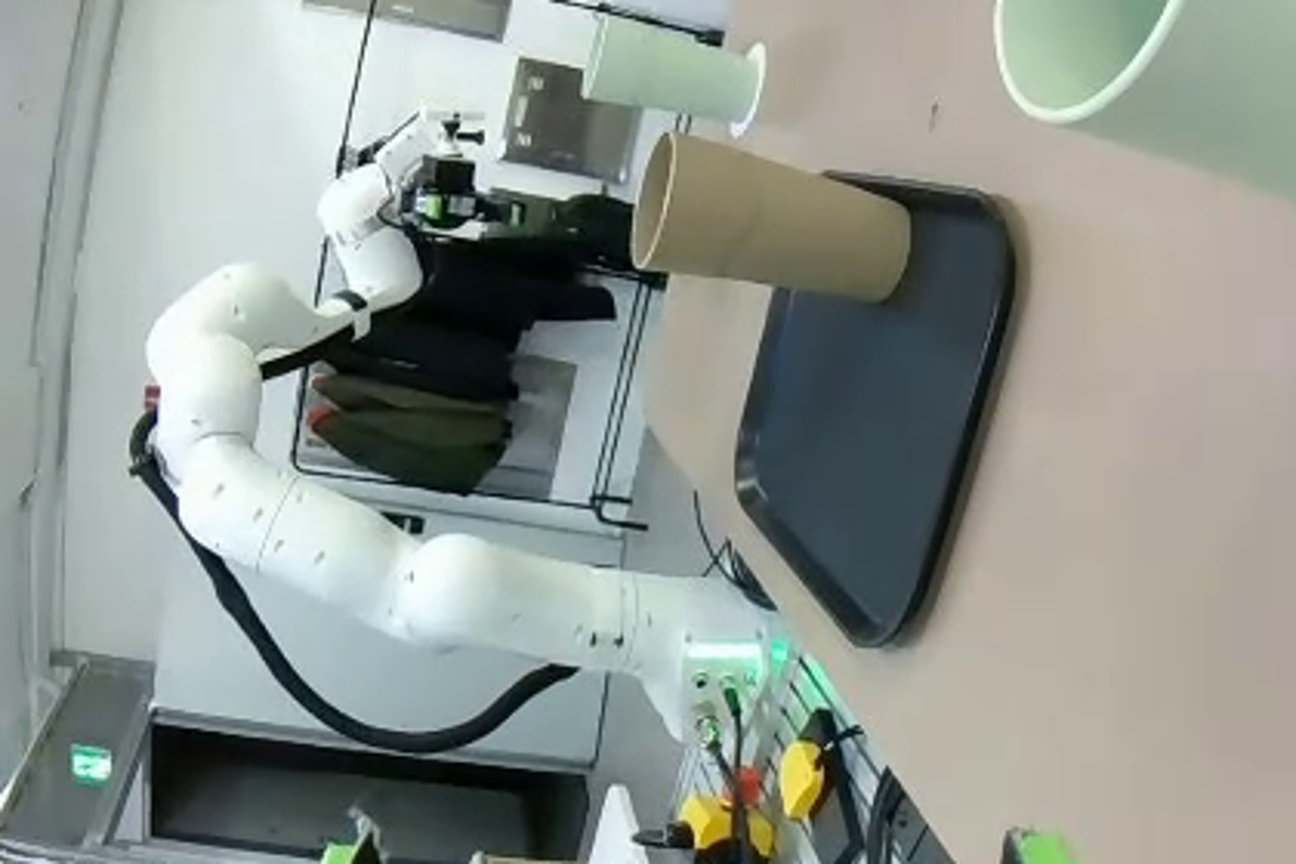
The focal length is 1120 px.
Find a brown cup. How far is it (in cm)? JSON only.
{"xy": [717, 214], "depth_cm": 61.8}
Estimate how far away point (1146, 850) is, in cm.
39.7
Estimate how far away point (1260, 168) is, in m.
0.246
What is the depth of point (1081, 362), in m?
0.485
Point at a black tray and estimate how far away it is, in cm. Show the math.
Position in the image: (868, 393)
Edge pixels: (813, 594), (926, 187)
Size in pixels = √((926 − 813)² + (594 − 187)²) = 422 px
Actual size ≈ 26.3 cm
Distance = focal length × actual size / size in pixels = 1120 × 26.3 / 422 = 69.8 cm
